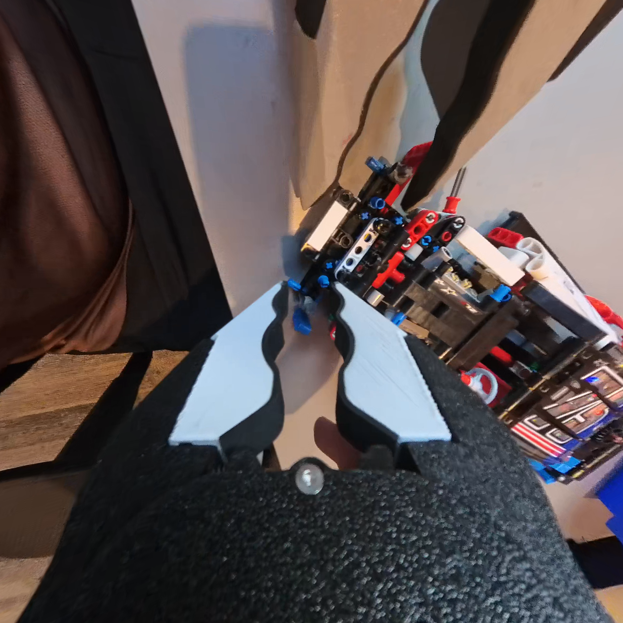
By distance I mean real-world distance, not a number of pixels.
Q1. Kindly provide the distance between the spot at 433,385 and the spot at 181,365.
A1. Around 3.0 in

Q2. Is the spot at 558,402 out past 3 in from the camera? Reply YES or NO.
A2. YES

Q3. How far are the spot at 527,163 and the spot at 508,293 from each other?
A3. Around 3.3 in

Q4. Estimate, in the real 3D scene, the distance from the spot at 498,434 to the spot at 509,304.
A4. Around 3.7 in

